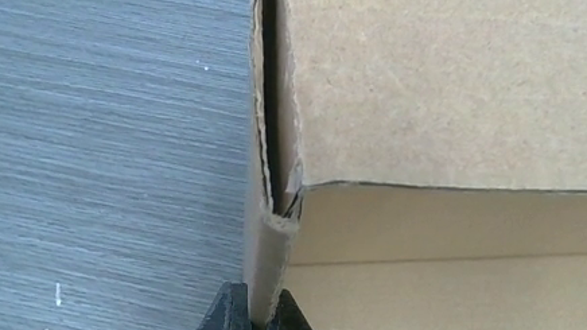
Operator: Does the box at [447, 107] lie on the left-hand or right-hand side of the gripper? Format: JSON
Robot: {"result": "right"}
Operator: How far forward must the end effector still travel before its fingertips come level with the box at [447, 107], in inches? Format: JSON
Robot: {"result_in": 1.1}
